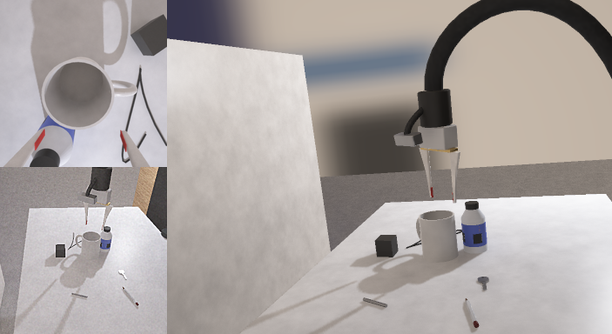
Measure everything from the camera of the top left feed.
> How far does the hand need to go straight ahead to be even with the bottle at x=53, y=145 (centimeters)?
Approx. 2.8 cm.
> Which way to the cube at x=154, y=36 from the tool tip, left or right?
Right.
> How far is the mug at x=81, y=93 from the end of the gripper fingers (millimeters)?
Approx. 117 mm.
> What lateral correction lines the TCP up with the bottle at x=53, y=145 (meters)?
Left: 0.035 m.
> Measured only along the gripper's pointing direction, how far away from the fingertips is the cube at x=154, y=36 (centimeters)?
Approx. 8.3 cm.
